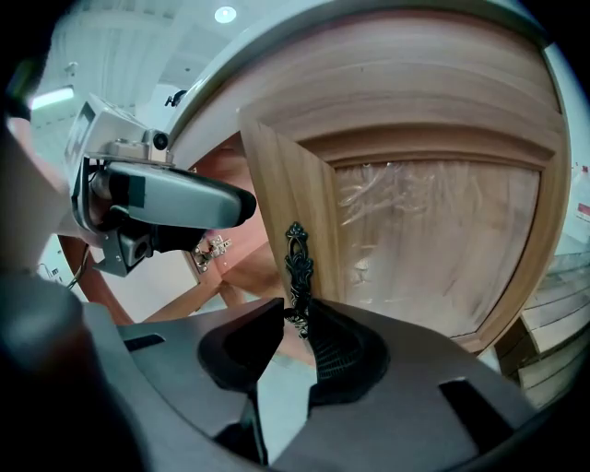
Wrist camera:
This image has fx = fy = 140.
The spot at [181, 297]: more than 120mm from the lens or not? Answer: Yes.
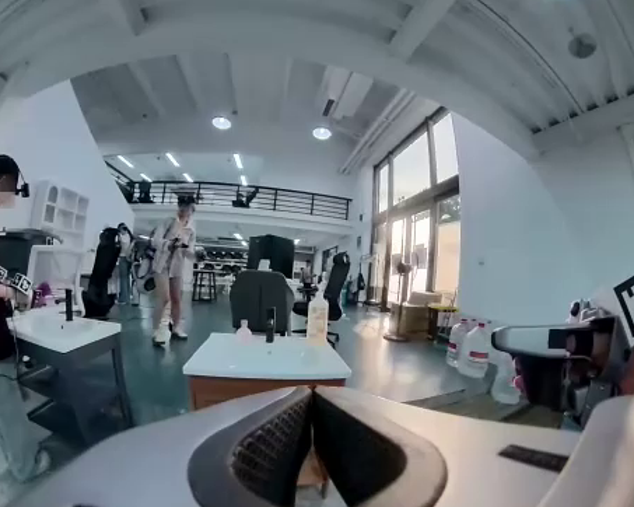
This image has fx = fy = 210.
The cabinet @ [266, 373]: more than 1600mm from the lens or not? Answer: No.
